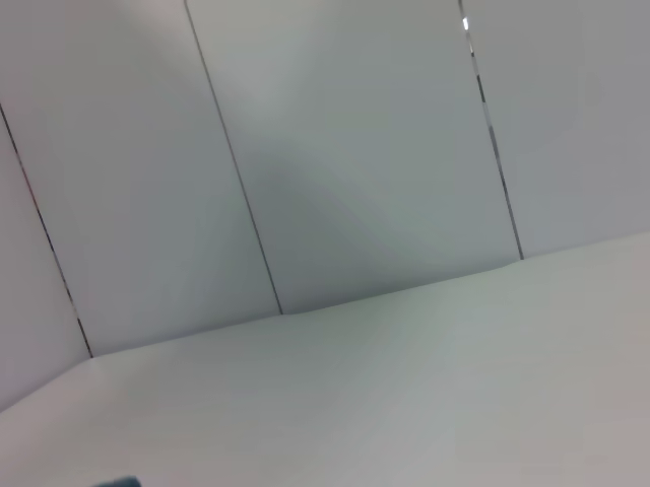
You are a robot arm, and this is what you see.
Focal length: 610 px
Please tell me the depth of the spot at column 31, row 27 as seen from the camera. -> 102.8cm
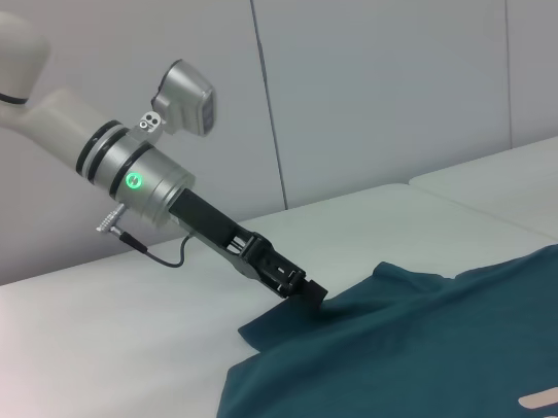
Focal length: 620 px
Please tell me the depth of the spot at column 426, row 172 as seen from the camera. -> 97.6cm
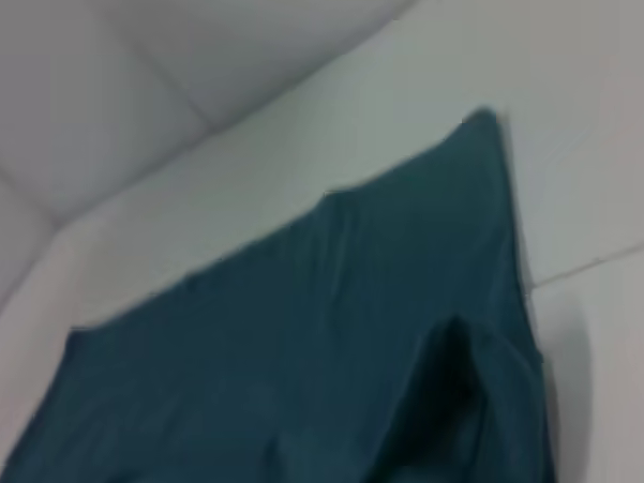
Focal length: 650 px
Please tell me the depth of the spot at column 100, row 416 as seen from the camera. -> 58.3cm
